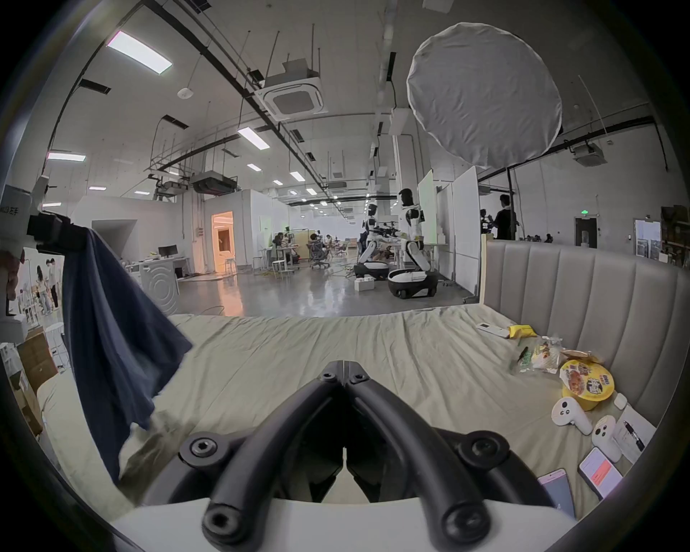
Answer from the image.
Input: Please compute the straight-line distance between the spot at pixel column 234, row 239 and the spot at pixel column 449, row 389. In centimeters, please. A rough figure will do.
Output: Looks like 767 cm.
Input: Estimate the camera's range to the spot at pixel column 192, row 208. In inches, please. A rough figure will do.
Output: 229 in, roughly.
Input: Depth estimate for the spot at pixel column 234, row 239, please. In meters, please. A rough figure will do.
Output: Depth: 6.58 m.
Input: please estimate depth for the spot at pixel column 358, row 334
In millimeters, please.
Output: Estimated at 800 mm.
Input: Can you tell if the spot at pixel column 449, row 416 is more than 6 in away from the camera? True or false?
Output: true
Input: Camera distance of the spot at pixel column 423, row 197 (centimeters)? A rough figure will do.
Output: Approximately 394 cm.
